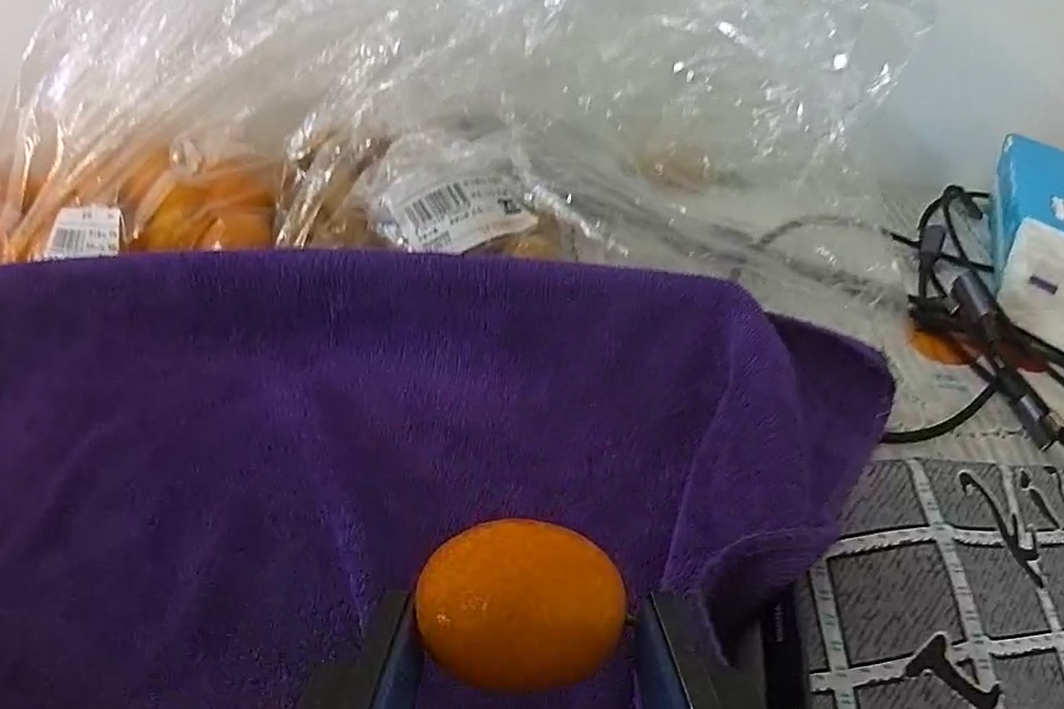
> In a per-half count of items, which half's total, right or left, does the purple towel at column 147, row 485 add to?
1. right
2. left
2. left
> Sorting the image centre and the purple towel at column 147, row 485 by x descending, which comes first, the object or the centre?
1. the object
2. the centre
2. the centre
